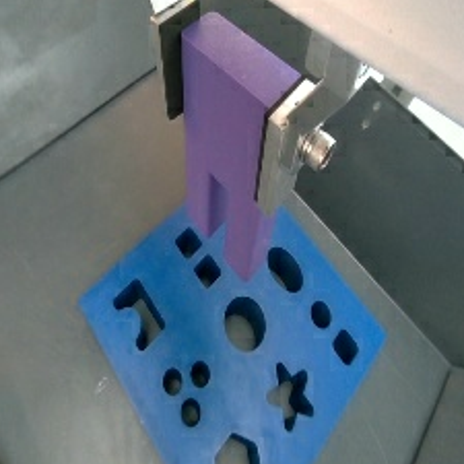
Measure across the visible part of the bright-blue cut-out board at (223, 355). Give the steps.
Actual span ~ 22.9 cm
Endpoints: (143, 421), (331, 267)
Span in the image = sqrt((331 - 143)**2 + (421 - 267)**2) = 243 px
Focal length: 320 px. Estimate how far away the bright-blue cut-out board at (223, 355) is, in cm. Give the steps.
Distance from the camera = focal length * actual span / span in the image = 320 * 22.9 / 243 = 30.2 cm
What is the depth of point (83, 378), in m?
0.340
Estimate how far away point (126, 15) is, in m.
0.491
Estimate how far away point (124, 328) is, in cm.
31.5
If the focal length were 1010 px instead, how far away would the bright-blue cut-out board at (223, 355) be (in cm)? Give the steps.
Distance from the camera = focal length * actual span / span in the image = 1010 * 22.9 / 243 = 95.2 cm
